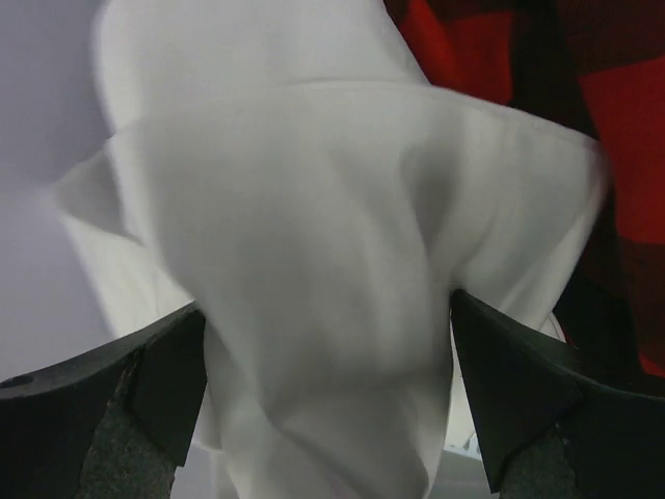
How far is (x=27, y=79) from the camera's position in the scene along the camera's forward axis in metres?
0.161

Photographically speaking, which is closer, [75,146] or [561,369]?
[561,369]

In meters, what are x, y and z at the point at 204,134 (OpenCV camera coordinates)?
(-0.042, -0.036, 0.127)

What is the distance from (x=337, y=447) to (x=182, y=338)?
5.9cm

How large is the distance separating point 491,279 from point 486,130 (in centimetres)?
5.1

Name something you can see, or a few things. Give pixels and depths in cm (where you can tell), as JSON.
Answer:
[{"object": "white shirt", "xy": [313, 207], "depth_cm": 12.3}, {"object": "plaid shirt", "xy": [613, 115]}]

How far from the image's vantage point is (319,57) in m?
0.130

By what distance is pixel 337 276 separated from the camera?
0.125 meters

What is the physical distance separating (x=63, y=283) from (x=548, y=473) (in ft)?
0.661

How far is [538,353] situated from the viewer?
0.086 meters

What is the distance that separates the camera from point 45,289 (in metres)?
0.179

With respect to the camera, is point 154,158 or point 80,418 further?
point 154,158

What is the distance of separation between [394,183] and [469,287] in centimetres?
4.7

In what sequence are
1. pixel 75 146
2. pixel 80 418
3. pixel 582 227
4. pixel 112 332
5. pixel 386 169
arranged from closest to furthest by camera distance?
pixel 80 418, pixel 386 169, pixel 582 227, pixel 75 146, pixel 112 332

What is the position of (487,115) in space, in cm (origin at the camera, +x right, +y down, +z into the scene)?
(4.8, -4.3, 12.9)

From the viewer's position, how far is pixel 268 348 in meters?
0.128

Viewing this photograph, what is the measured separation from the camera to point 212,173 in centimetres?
12.7

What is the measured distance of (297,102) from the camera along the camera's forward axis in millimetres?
124
